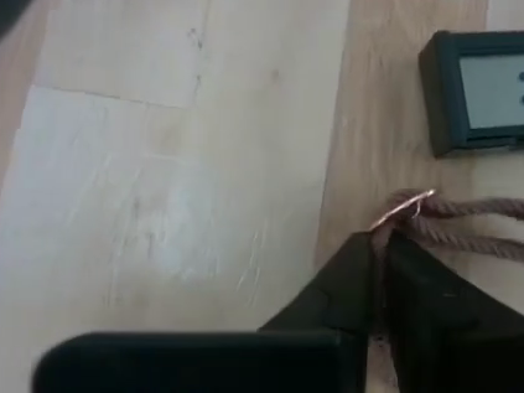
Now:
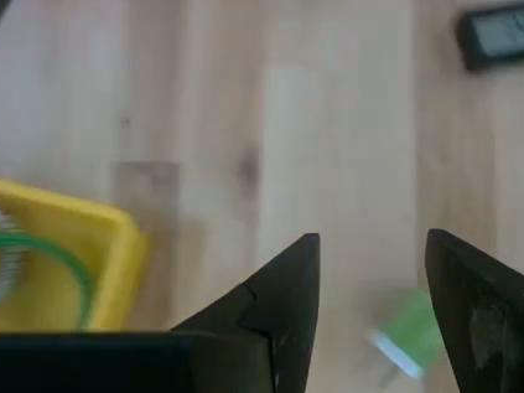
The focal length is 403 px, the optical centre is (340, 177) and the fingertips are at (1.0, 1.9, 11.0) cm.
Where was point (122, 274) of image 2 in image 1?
out of view
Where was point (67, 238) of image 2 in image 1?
out of view
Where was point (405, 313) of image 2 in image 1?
out of view
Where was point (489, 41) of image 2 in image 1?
[481, 98]
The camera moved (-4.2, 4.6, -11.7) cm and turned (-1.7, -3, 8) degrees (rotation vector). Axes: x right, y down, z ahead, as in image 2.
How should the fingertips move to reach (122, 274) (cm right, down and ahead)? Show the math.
Match in image 1: out of view, so can't triangulate
Depth by eye ≈ 16.5 cm
Right of the camera ≈ -9.1 cm
Down from the camera ≈ 4.0 cm
From the fingertips = (right, down, depth) − fingertips = (-9.1, 4.0, 16.5) − (1.0, 1.9, 11.0) = (-10.1, 2.1, 5.5) cm
Between the fingers? no
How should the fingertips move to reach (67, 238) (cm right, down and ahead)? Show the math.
Match in image 1: out of view, so can't triangulate
Depth by eye ≈ 21.1 cm
Right of the camera ≈ -14.5 cm
Down from the camera ≈ 3.3 cm
From the fingertips = (right, down, depth) − fingertips = (-14.5, 3.3, 21.1) − (1.0, 1.9, 11.0) = (-15.5, 1.4, 10.1) cm
Between the fingers? no
